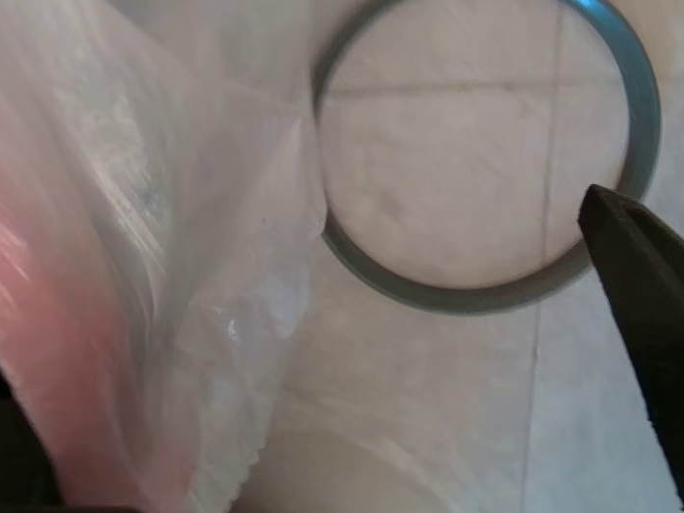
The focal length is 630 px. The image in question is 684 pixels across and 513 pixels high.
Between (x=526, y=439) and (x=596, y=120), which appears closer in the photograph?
(x=596, y=120)

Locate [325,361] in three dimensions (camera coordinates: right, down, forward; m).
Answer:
(-0.014, 0.086, 0.518)

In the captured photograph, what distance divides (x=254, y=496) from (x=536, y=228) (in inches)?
13.38

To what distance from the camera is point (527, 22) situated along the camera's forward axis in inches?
16.68

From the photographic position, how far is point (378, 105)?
17.38 inches

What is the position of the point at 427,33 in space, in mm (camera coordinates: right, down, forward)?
(59, -154, 424)

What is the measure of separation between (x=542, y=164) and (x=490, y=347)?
0.155 m

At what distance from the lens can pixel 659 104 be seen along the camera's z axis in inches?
17.46

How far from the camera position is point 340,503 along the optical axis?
0.575 meters

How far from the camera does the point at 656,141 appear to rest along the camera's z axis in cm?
45.5

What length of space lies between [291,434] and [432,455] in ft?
0.414

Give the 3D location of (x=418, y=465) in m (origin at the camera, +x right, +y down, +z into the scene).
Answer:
(0.068, 0.185, 0.563)

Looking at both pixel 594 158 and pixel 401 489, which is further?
pixel 401 489

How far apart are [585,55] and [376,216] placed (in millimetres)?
187

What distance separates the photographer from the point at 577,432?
555 millimetres

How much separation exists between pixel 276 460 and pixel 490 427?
0.189 m

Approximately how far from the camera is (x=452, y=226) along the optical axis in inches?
18.88

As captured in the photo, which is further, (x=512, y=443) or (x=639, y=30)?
(x=512, y=443)

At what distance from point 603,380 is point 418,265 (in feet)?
0.638

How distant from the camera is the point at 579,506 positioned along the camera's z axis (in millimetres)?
587

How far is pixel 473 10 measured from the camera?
0.419 meters
